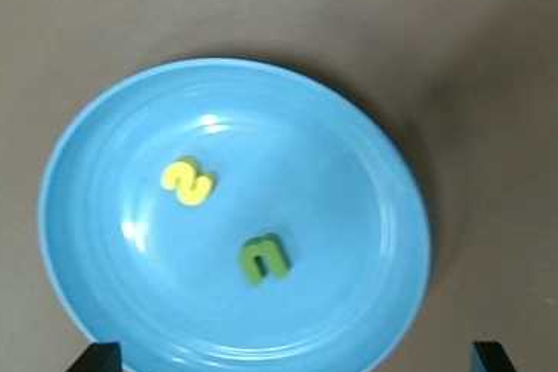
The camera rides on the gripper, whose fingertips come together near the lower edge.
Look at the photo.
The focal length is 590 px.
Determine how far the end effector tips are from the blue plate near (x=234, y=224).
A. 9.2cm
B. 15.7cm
B

